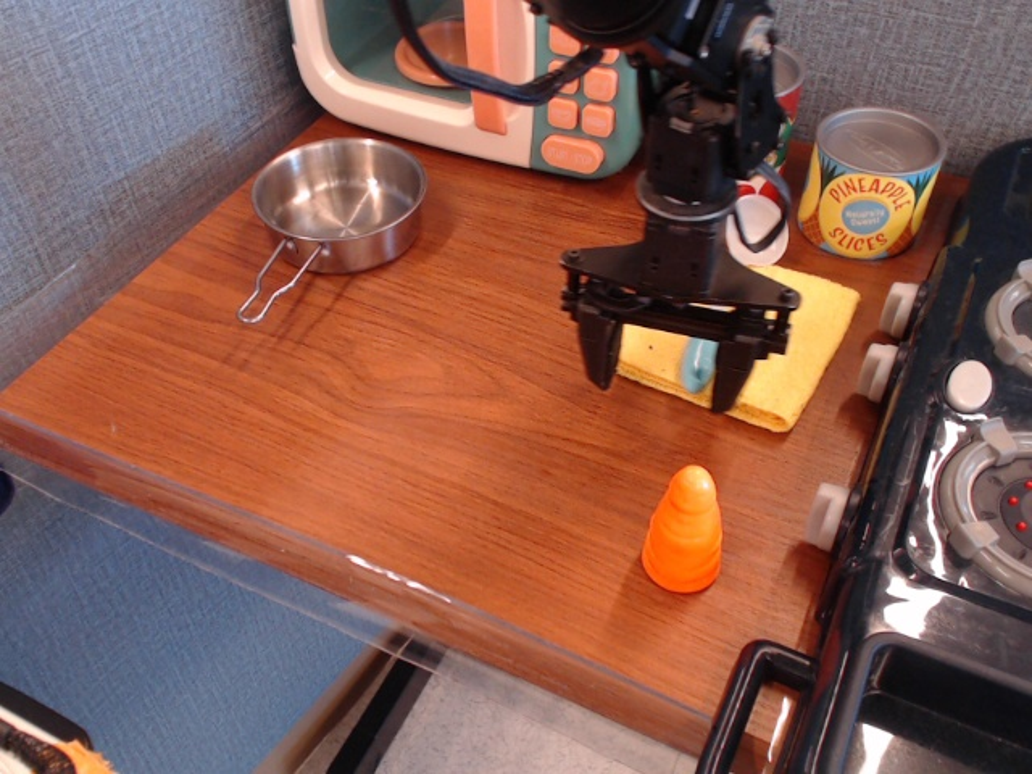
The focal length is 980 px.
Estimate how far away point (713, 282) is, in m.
0.41
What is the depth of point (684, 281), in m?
0.41
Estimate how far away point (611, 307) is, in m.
0.43
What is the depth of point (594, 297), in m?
0.43
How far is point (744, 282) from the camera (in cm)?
41.4
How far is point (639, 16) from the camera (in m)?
0.27
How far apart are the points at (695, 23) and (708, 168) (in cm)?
6.6
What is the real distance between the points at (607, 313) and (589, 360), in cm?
3.0
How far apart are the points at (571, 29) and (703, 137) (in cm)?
9.2
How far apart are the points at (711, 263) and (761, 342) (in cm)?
4.4
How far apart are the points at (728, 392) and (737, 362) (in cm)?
2.0
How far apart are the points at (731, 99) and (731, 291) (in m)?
0.08
